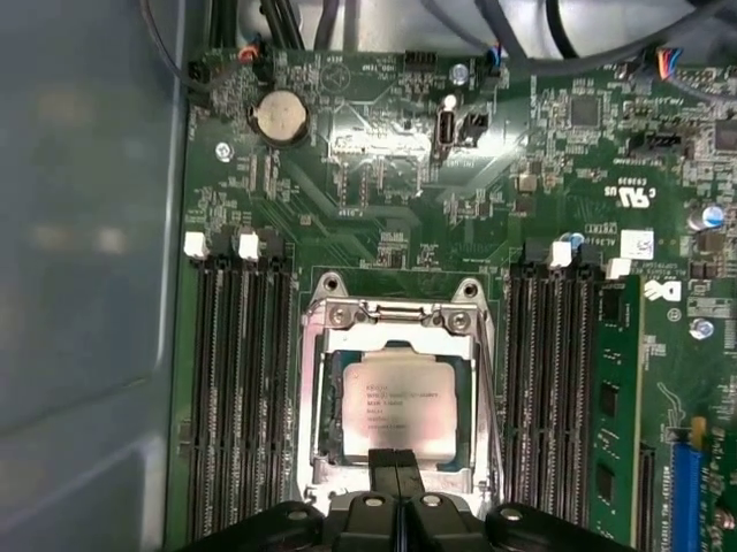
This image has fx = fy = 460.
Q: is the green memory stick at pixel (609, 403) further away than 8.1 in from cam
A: no
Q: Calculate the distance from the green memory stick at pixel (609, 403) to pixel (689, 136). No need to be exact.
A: 4 in
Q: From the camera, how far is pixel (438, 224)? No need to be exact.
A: 7 in
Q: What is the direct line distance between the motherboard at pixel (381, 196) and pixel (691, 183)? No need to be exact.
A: 5 in
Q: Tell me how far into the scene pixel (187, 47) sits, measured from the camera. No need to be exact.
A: 7 in
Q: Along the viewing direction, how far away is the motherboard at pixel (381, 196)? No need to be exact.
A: 7 in
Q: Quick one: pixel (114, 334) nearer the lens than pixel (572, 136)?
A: yes
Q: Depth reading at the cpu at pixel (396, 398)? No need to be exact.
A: 7 in
